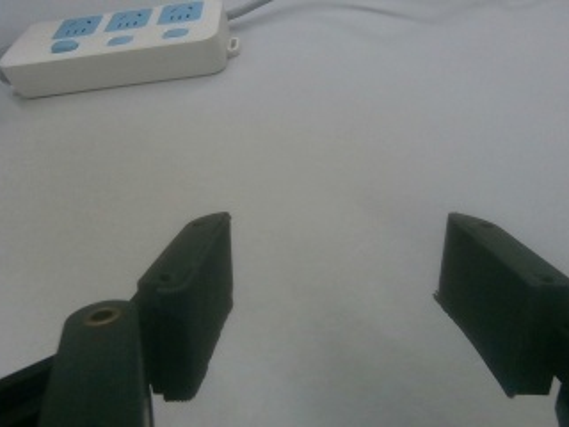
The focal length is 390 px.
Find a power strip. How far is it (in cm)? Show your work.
Position in the image: (166, 41)
Edges: (1, 66), (228, 33)
Size in pixels = √((228 − 1)² + (66 − 33)²) = 229 px
Actual size ≈ 16.5 cm
Depth = focal length × actual size / size in pixels = 390 × 16.5 / 229 = 28.1 cm
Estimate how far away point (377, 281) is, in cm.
17.4
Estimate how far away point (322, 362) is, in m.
0.154
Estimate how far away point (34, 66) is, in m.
0.275
